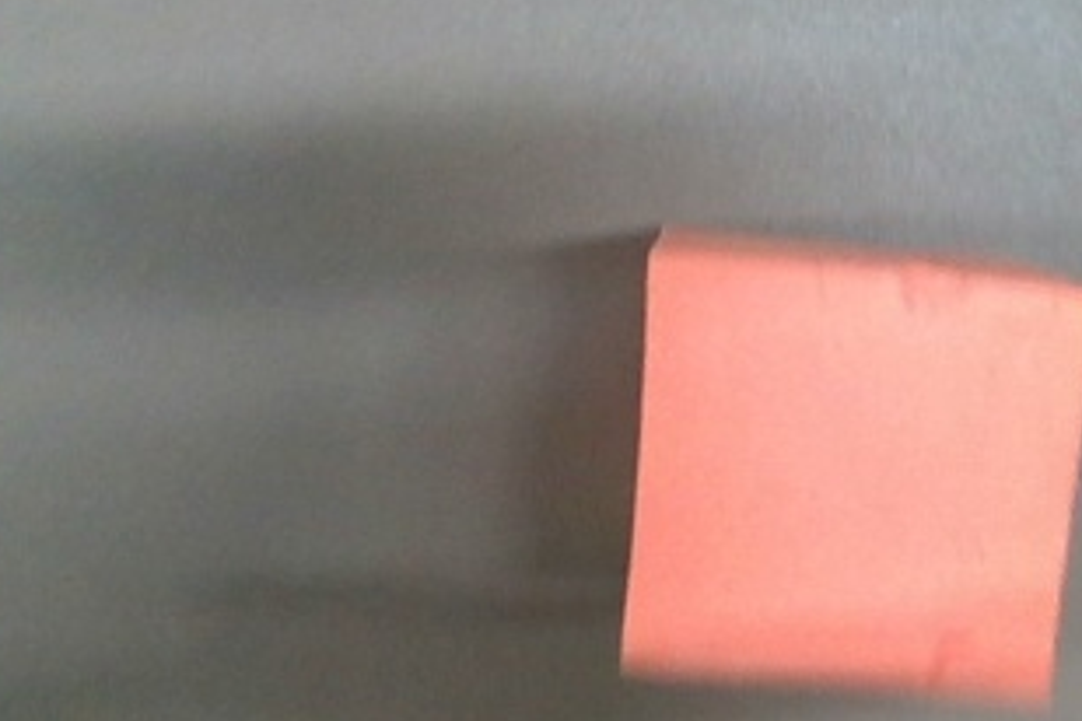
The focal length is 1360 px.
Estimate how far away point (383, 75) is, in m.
0.246
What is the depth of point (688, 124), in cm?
24.8
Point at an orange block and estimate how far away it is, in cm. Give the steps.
Position in the image: (866, 418)
Edges: (643, 452), (1076, 483)
Size in pixels = √((1076 − 643)² + (483 − 452)²) = 434 px
Actual size ≈ 6.4 cm
Depth = focal length × actual size ÷ size in pixels = 1360 × 6.4 ÷ 434 = 20.1 cm
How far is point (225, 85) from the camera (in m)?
0.246
